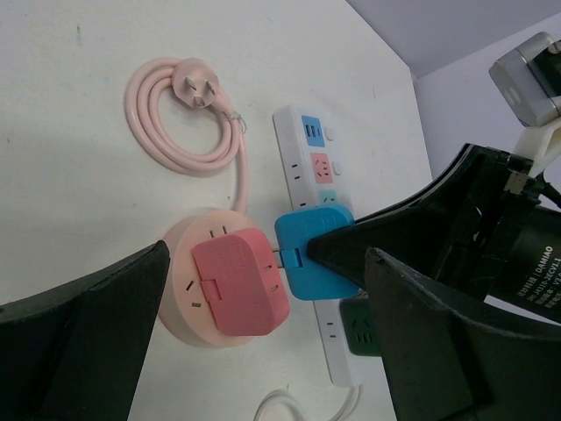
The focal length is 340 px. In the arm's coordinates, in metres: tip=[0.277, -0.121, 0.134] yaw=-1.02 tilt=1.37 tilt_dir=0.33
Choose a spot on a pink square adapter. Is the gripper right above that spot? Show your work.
Pink square adapter: pixel (242, 285)
Spot straight below the gripper: (133, 286)
Gap right in the image ~ 0.033 m
Gap up in the image ~ -0.003 m
Image right, in the arm's axes = (cos(yaw), sin(yaw)) = (cos(-1.02), sin(-1.02)) = (0.523, -0.852)
Image up, in the arm's axes = (-sin(yaw), cos(yaw)) = (0.852, 0.523)
Move = gap right * image right + gap up * image up = 0.033 * (0.523, -0.852) + (-0.003) * (0.852, 0.523) = (0.015, -0.030) m
Goal = tip + move = (0.277, -0.121) + (0.015, -0.030) = (0.292, -0.151) m
Distance to move = sqrt(0.015**2 + (-0.030)**2) = 0.034 m
Lined up (within 0.02 m)? 0.034 >= 0.02, so no
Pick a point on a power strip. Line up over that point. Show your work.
Power strip: pixel (307, 138)
Spot straight below the gripper: (133, 286)
Gap right in the image ~ 0.143 m
Gap up in the image ~ 0.173 m
Image right, in the arm's axes = (cos(yaw), sin(yaw)) = (cos(-1.02), sin(-1.02)) = (0.523, -0.852)
Image up, in the arm's axes = (-sin(yaw), cos(yaw)) = (0.852, 0.523)
Move = gap right * image right + gap up * image up = 0.143 * (0.523, -0.852) + 0.173 * (0.852, 0.523) = (0.222, -0.031) m
Goal = tip + move = (0.277, -0.121) + (0.222, -0.031) = (0.499, -0.152) m
Distance to move = sqrt(0.222**2 + (-0.031)**2) = 0.224 m
Lined up already (within 0.02 m)? 0.224 >= 0.02, so no
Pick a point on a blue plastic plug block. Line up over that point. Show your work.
Blue plastic plug block: pixel (312, 281)
Spot straight below the gripper: (133, 286)
Gap right in the image ~ 0.091 m
Gap up in the image ~ 0.007 m
Image right, in the arm's axes = (cos(yaw), sin(yaw)) = (cos(-1.02), sin(-1.02)) = (0.523, -0.852)
Image up, in the arm's axes = (-sin(yaw), cos(yaw)) = (0.852, 0.523)
Move = gap right * image right + gap up * image up = 0.091 * (0.523, -0.852) + 0.007 * (0.852, 0.523) = (0.054, -0.074) m
Goal = tip + move = (0.277, -0.121) + (0.054, -0.074) = (0.331, -0.195) m
Distance to move = sqrt(0.054**2 + (-0.074)**2) = 0.092 m
Lined up already (within 0.02 m)? 0.092 >= 0.02, so no
